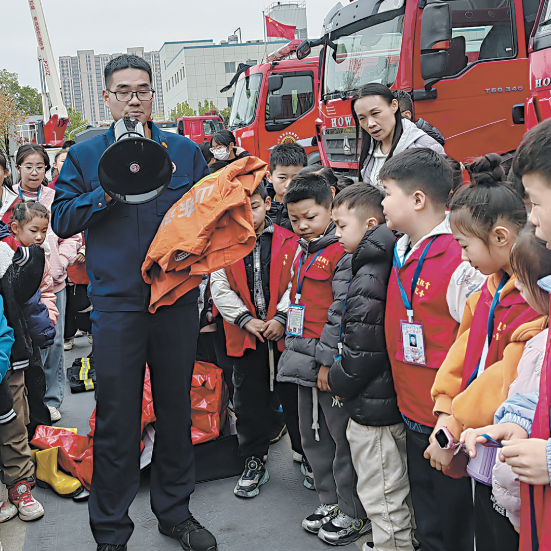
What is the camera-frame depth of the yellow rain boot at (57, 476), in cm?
361.9
